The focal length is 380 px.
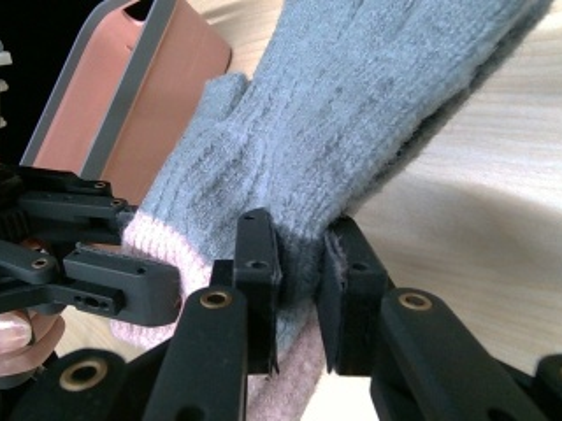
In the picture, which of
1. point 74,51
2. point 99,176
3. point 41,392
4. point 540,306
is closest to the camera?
point 41,392

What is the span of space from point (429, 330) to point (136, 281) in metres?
0.097

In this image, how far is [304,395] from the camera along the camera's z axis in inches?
4.22

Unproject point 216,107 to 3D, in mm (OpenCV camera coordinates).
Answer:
(-27, -43, 158)

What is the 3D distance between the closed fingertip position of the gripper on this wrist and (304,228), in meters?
0.022

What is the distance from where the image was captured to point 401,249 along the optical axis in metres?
0.199

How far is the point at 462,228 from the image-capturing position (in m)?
0.183

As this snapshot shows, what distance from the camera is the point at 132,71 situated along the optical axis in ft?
0.940

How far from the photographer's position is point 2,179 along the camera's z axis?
17.3cm

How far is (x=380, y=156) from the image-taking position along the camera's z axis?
0.086m

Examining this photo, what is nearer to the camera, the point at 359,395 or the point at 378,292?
the point at 378,292

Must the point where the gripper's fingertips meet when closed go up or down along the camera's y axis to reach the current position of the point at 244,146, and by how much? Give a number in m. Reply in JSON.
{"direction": "up", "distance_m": 0.030}

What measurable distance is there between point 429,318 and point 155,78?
0.297 m

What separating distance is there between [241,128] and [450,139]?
12.1cm

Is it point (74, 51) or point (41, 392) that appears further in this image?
point (74, 51)

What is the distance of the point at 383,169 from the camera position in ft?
0.302

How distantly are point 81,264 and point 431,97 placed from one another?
0.389ft

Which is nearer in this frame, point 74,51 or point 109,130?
point 109,130

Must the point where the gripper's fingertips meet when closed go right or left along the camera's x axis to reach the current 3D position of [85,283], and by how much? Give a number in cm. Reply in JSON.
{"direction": "left", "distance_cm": 7.0}

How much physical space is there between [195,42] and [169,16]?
33 millimetres

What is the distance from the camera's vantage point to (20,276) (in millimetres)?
129

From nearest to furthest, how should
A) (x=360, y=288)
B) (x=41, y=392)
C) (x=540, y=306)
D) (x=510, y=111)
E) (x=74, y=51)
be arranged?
(x=41, y=392)
(x=360, y=288)
(x=540, y=306)
(x=510, y=111)
(x=74, y=51)

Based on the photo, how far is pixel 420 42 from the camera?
0.086 metres

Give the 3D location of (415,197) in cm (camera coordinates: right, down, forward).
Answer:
(6.9, -0.7, 20.3)

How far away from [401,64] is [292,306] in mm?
62

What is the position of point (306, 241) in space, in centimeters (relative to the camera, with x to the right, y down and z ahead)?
(0.6, 0.7, 9.2)

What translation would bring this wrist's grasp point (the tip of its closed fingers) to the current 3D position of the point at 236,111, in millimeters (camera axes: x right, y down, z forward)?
(-18, -46, 32)
